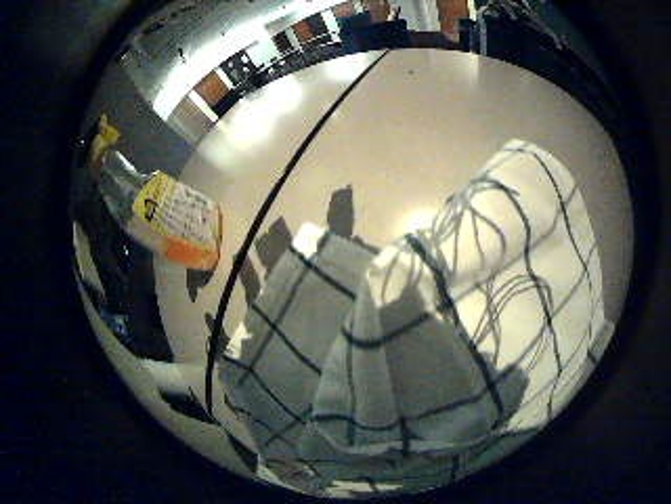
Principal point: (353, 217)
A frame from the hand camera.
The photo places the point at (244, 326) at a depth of nine centimetres.
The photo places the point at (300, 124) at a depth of nineteen centimetres.
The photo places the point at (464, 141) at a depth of eleven centimetres.
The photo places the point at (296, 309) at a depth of nine centimetres.
